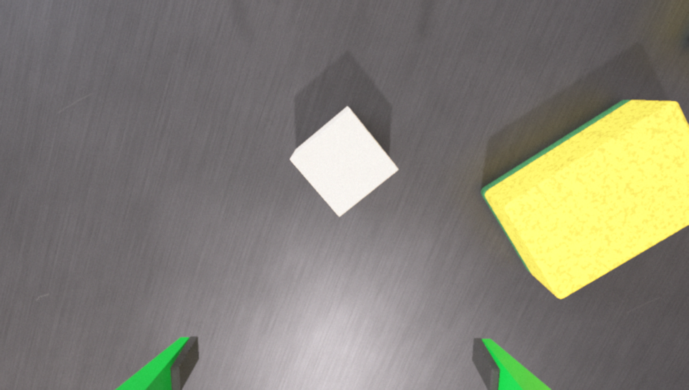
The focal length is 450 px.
### From this vantage point, how far off is point [530, 68]? [millimetres]
236 mm

### Range to the sponge at [597, 194]? [millimetres]
213 mm

### Is it the case that point [406, 119] lies farther from the camera than the cube at [343, 162]? Answer yes or no.
yes

